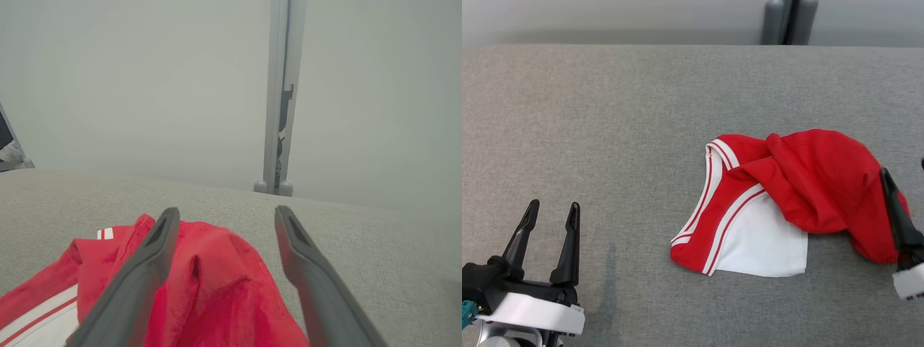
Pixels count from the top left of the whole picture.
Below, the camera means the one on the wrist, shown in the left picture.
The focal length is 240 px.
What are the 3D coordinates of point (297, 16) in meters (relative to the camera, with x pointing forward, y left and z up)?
(0.529, -0.140, 0.332)

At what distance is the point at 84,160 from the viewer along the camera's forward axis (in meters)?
0.877

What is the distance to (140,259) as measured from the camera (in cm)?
7.3

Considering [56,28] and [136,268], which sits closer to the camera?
[136,268]

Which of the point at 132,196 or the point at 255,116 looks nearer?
the point at 132,196

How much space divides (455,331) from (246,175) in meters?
0.570

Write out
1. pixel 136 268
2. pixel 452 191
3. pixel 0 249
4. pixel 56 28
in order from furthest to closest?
pixel 56 28 → pixel 452 191 → pixel 0 249 → pixel 136 268

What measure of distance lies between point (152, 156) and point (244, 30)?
0.456 m

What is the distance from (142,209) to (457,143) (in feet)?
2.236

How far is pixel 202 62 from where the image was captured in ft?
2.024

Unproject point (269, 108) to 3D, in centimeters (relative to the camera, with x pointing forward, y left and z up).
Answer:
(62.4, -9.6, 16.5)

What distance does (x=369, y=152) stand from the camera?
1.981 ft

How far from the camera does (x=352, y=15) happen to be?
0.500m

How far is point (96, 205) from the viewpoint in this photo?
0.370 meters

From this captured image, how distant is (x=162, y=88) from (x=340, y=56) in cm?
45.0

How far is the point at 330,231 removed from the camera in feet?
1.024

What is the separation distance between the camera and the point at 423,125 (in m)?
0.544

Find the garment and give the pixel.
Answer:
(215, 290)
